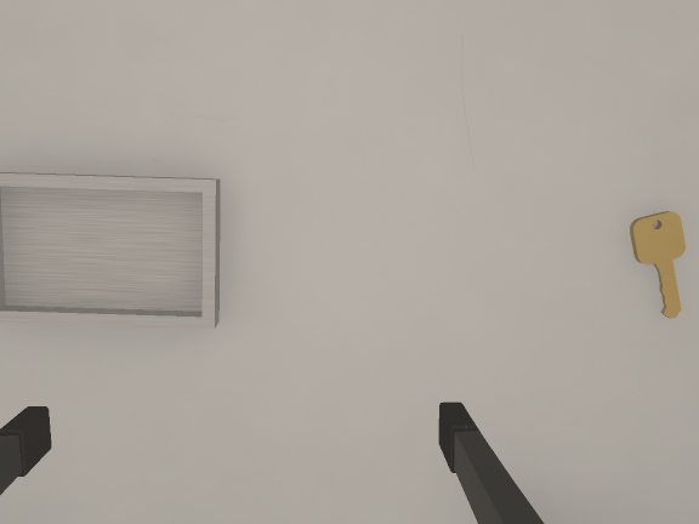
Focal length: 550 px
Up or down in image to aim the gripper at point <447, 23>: Up
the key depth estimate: 9.2 in
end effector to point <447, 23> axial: 3.4 in
